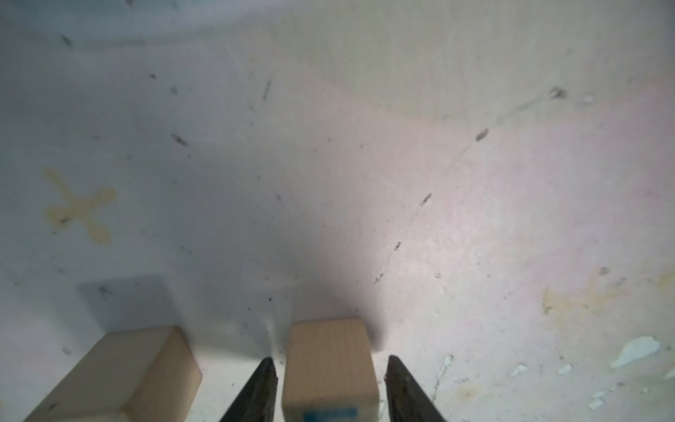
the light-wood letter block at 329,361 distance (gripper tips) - 2.0 centimeters
